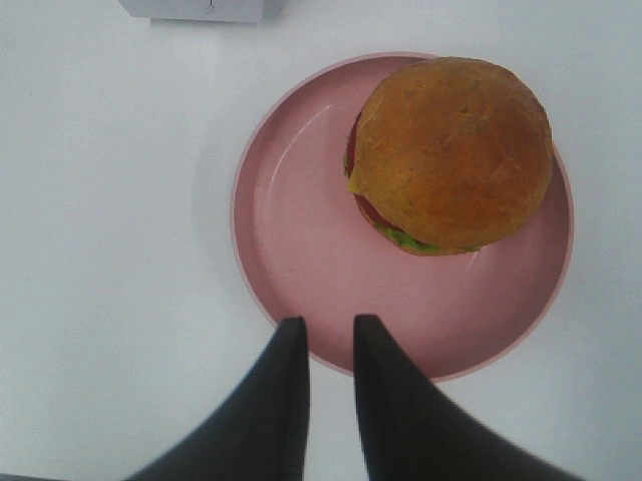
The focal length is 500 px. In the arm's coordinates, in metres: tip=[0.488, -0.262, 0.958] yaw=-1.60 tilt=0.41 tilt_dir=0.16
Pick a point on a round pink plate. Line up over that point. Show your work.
Round pink plate: at (315, 263)
Going straight down, the gripper lands at: (339, 281)
Offset right in the image ≈ -0.016 m
Offset up in the image ≈ 0.012 m
Image right, in the arm's axes = (cos(yaw), sin(yaw)) = (cos(-1.60), sin(-1.60)) = (-0.029, -1.000)
Image up, in the arm's axes = (-sin(yaw), cos(yaw)) = (1.000, -0.029)
Move = offset right × image right + offset up × image up = -0.016 × (-0.029, -1.000) + 0.012 × (1.000, -0.029) = (0.012, 0.016) m
New position = tip + move = (0.488, -0.262) + (0.012, 0.016) = (0.500, -0.246) m
Length of the move = √(0.012² + 0.016²) = 0.02000 m
Lined up already (within 0.02 m)? 0.02000 ≥ 0.02, so no
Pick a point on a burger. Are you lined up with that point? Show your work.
Burger: at (448, 160)
Going straight down, the gripper lands at: (339, 281)
Offset right in the image ≈ 0.053 m
Offset up in the image ≈ 0.066 m
Image right, in the arm's axes = (cos(yaw), sin(yaw)) = (cos(-1.60), sin(-1.60)) = (-0.029, -1.000)
Image up, in the arm's axes = (-sin(yaw), cos(yaw)) = (1.000, -0.029)
Move = offset right × image right + offset up × image up = 0.053 × (-0.029, -1.000) + 0.066 × (1.000, -0.029) = (0.064, -0.055) m
New position = tip + move = (0.488, -0.262) + (0.064, -0.055) = (0.552, -0.317) m
Length of the move = √(0.064² + (-0.055)²) = 0.084 m
Lined up (within 0.02 m)? 0.084 ≥ 0.02, so no
